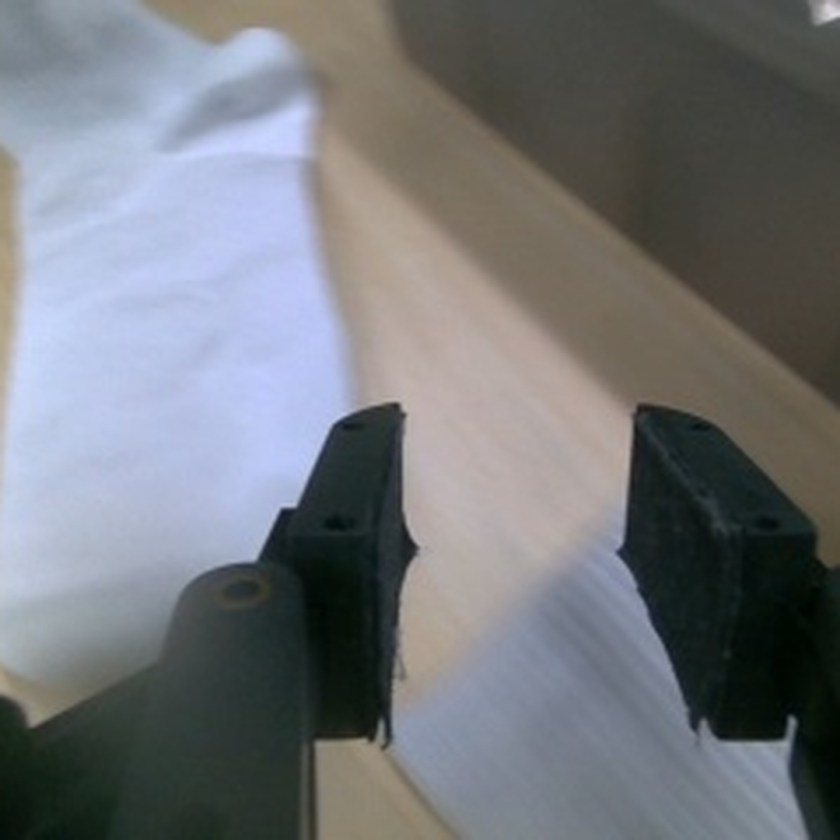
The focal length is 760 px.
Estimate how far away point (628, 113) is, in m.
0.15
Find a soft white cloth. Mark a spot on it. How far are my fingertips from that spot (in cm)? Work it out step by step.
Where the fingertips would meet: pixel (510, 463), depth ≈ 11.2 cm
Soft white cloth: pixel (180, 390), depth ≈ 18.2 cm
Ahead = object depth − fingertip depth = 18.2 − 11.2 = 7.0 cm
Right of the fingertips ≈ -7.3 cm
Down from the fingertips ≈ -1.3 cm
Distance = √(ahead² + right² + down²) = √(7.0² + (-7.3)² + (-1.3)²) = 10.2 cm
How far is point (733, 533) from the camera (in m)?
0.07
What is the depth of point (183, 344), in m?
0.19
